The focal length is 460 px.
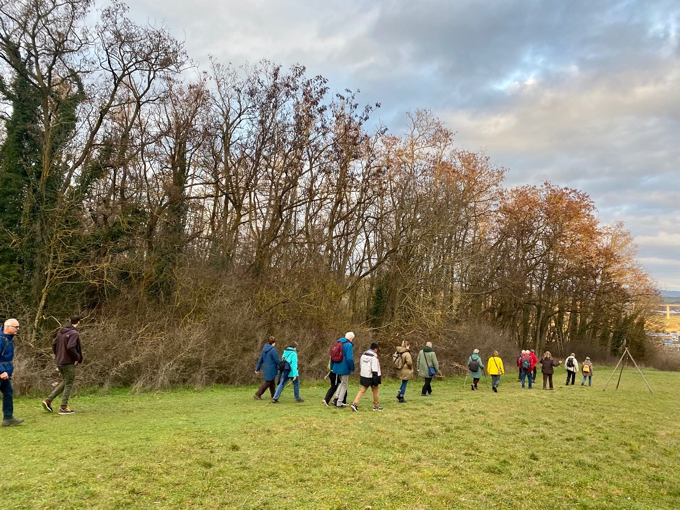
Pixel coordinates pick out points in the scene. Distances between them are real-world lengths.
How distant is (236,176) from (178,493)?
19753 millimetres

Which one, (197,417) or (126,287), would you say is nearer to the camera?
(197,417)

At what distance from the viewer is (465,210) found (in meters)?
29.9

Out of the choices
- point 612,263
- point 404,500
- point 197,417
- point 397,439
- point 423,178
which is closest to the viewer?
point 404,500

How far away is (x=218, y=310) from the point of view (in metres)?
18.6

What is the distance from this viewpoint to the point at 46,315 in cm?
1535

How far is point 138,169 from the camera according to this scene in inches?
851

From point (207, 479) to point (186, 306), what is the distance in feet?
46.6

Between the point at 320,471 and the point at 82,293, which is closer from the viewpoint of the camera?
the point at 320,471

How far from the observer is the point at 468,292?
91.0ft

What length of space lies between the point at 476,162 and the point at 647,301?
26.4m

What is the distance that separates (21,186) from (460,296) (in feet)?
71.4

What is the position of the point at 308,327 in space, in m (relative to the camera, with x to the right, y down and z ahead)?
(-1.44, 3.34, 21.34)

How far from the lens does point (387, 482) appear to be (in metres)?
5.81

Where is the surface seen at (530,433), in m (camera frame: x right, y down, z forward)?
(3.73, 3.49, 9.06)

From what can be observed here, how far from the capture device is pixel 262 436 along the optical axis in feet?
26.3

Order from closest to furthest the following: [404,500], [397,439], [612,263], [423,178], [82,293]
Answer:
[404,500] < [397,439] < [82,293] < [423,178] < [612,263]

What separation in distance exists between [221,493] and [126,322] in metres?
13.4

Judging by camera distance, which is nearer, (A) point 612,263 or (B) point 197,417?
(B) point 197,417

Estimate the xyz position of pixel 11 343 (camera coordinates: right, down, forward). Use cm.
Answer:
(-583, 157, 824)

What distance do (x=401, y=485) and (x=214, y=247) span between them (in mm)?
18202

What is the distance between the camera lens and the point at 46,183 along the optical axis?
16078 millimetres

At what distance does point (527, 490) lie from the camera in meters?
5.68
